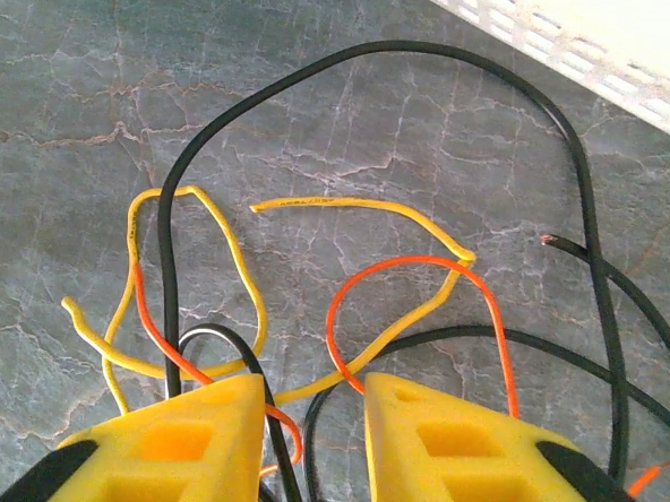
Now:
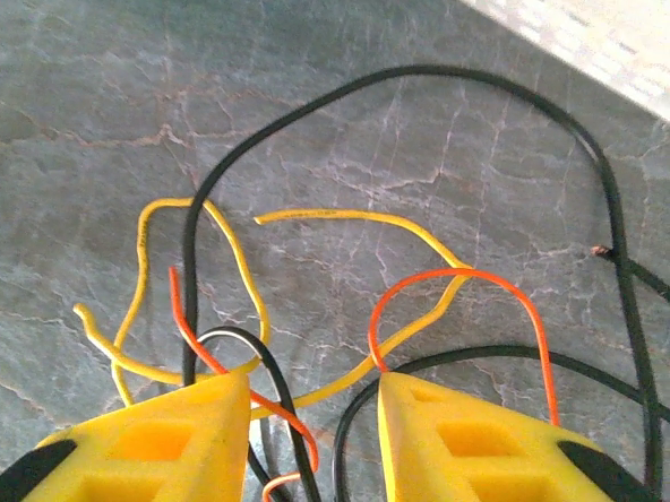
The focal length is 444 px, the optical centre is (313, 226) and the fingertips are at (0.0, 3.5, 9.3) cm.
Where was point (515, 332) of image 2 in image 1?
[472, 312]
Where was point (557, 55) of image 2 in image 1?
[497, 36]
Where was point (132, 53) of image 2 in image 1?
[83, 50]
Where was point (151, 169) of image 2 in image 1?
[106, 167]
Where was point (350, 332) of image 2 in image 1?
[311, 321]
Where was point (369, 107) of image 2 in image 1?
[322, 96]
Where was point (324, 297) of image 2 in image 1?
[284, 288]
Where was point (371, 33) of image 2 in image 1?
[321, 22]
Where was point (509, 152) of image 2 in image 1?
[459, 134]
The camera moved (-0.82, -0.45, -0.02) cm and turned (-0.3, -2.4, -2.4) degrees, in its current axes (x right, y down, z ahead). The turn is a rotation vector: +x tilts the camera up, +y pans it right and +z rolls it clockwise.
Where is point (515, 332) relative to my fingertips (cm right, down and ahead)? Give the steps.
In image 1: (472, 312)
Lens distortion: small
Without the rotation = (472, 312) rotated by (0.3, 2.4, 2.4) degrees = (489, 318)
Parallax in x = 489 - 515 = -26 px
Pixels from centre = 489 - 313 = 176 px
Depth = (focal length · move right - pixels from centre · move ahead) / parallax = (444 · (-0.82) - 176 · (-0.02)) / (-26) = (-364.08 - (-3.52)) / (-26) = -360.56 / (-26) = 13.9 cm
Right of the camera = (x - centre x) · depth / focal length = (515 - 313) · 13.9 / 444 = 6.3 cm
Down from the camera = (y - centre y) · depth / focal length = (332 - 226) · 13.9 / 444 = 3.3 cm
From the fingertips = (right, down, depth) - fingertips = (6.3, 3.3, 13.9) - (0.0, 3.5, 9.3) = (6.3, -0.2, 4.6) cm
Is that point where the fingertips would close? no
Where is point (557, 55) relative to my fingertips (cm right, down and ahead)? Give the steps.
In image 1: (497, 36)
Lens distortion: small
Without the rotation = (497, 36) rotated by (0.3, 2.4, 2.4) degrees = (528, 38)
Parallax in x = 528 - 557 = -29 px
Pixels from centre = 528 - 313 = 215 px
Depth = (focal length · move right - pixels from centre · move ahead) / parallax = (444 · (-0.82) - 215 · (-0.02)) / (-29) = (-364.08 - (-4.3)) / (-29) = -359.78 / (-29) = 12.4 cm
Right of the camera = (x - centre x) · depth / focal length = (557 - 313) · 12.4 / 444 = 6.8 cm
Down from the camera = (y - centre y) · depth / focal length = (55 - 226) · 12.4 / 444 = -4.8 cm
From the fingertips = (right, down, depth) - fingertips = (6.8, -4.8, 12.4) - (0.0, 3.5, 9.3) = (6.8, -8.3, 3.1) cm
Is that point where the fingertips would close? no
